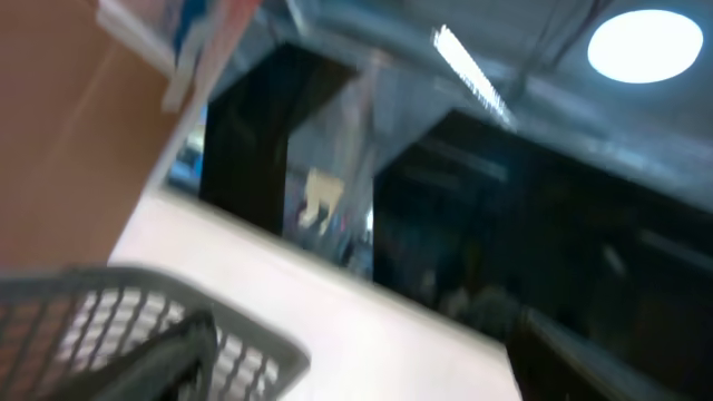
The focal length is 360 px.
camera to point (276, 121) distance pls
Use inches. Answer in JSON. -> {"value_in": 30.3}
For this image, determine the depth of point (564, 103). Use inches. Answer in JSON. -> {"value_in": 95.2}
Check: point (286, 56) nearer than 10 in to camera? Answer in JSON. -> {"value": false}
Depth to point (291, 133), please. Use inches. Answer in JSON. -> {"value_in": 30.1}
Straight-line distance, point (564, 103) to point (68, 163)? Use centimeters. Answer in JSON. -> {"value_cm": 268.2}
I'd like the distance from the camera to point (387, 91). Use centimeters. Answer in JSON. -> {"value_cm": 76.4}
